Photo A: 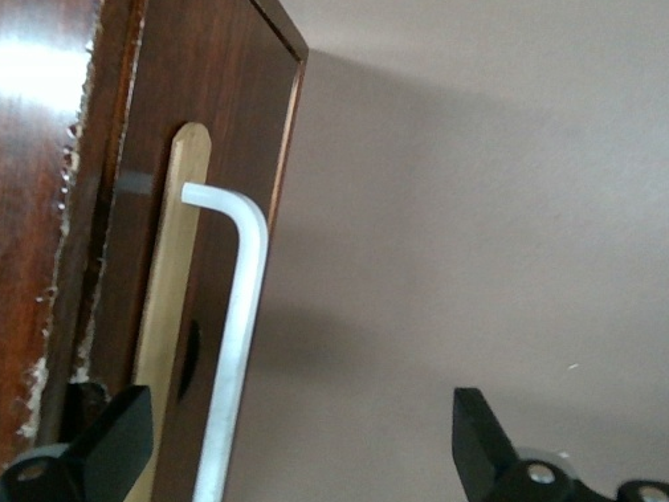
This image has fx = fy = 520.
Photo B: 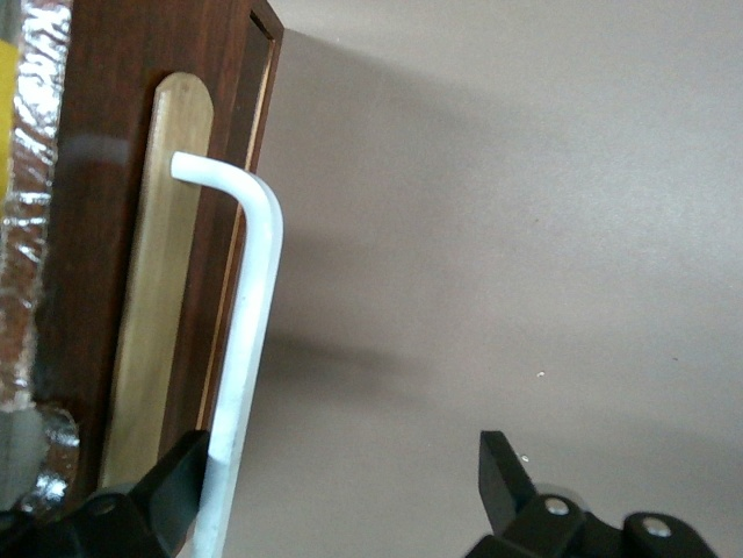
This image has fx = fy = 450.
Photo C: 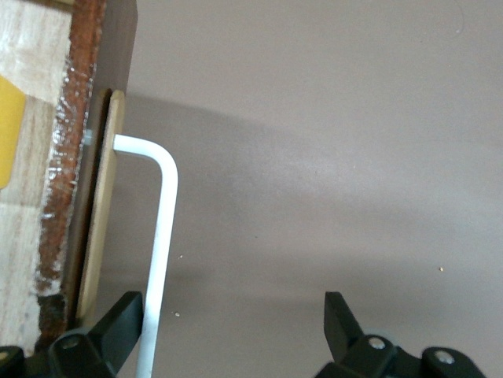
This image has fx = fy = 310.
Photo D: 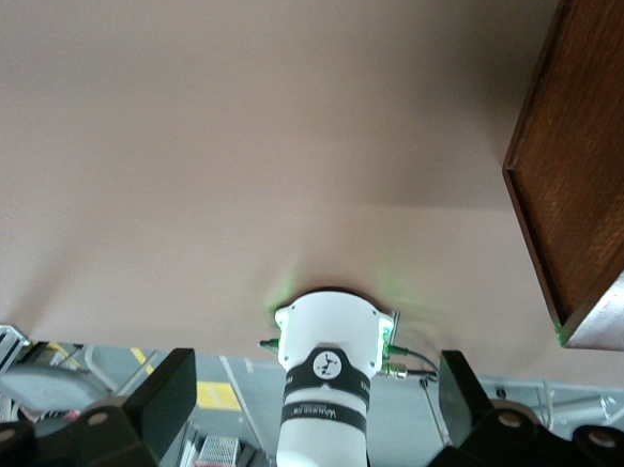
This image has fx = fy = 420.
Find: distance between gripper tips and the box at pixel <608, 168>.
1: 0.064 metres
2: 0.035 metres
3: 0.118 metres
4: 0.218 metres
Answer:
4
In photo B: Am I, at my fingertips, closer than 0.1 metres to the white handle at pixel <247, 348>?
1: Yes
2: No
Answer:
1
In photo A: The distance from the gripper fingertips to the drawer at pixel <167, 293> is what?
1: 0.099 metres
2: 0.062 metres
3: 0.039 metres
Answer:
2
